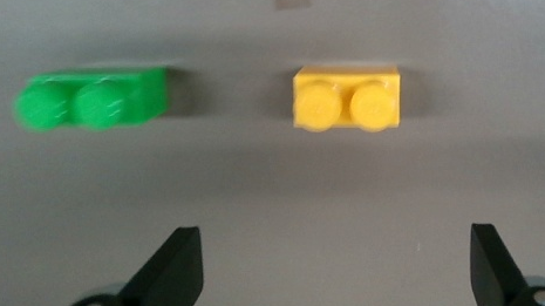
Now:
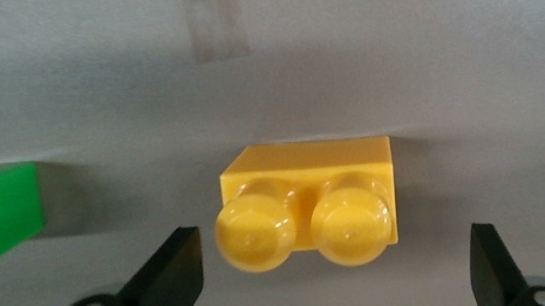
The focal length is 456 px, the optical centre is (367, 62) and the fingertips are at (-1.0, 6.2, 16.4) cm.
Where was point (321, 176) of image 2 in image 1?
[356, 80]
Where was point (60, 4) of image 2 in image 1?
out of view
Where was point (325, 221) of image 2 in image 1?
[358, 102]
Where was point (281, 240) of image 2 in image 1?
[331, 112]
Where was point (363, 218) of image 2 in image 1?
[380, 102]
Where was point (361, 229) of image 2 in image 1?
[379, 107]
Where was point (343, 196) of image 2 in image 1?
[369, 90]
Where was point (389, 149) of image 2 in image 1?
[397, 71]
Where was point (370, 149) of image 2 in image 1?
[385, 71]
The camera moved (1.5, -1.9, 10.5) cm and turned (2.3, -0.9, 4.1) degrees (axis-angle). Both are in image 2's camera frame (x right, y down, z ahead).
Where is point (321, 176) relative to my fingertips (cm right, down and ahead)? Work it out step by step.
Match in image 1: (356, 80)
Lens distortion: small
Corrected for the turn = (356, 80) rotated by (-2.3, 0.9, -4.1) degrees = (365, 99)
Parallax in y = 99 - 176 = -77 px
Pixels from centre = 99 - 62 = 37 px
Depth = (focal length × move down - pixels from centre × move ahead) / parallax = (456 × (-1.9) - 37 × 10.5) / (-77) = (-866.4 - 388.5) / (-77) = -1254.9 / (-77) = 16.3 cm
Right of the camera = (x - centre x) × depth / focal length = (321 - 367) × 16.3 / 456 = -1.6 cm
Down from the camera = (y - centre y) × depth / focal length = (176 - 62) × 16.3 / 456 = 4.1 cm
Offset = (right, down, depth) - fingertips = (-1.6, 4.1, 16.3) - (-1.0, 6.2, 16.4) = (-0.6, -2.1, -0.1) cm
Between the fingers? no
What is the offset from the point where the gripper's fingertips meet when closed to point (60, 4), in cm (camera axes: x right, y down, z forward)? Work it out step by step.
Match in image 1: out of view, so can't triangulate
Estimated depth ≈ 18.9 cm
Right of the camera ≈ -12.9 cm
Down from the camera ≈ -2.5 cm
Offset = (right, down, depth) - fingertips = (-12.9, -2.5, 18.9) - (-1.0, 6.2, 16.4) = (-11.9, -8.7, 2.5) cm
Between the fingers? no
